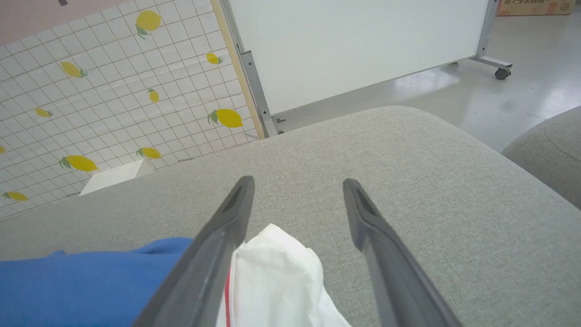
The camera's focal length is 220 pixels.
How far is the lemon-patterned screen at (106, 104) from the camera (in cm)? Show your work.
Real size ~ 49.2 cm
Edges: (80, 18), (124, 163)
Apparent size = sqrt((124 - 80)**2 + (163 - 18)**2) = 152 px
Depth = focal length * real size / apparent size = 220 * 49.2 / 152 = 71.2 cm
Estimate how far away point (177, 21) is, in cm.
63.3
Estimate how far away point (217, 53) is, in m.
0.706
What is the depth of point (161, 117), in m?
0.787
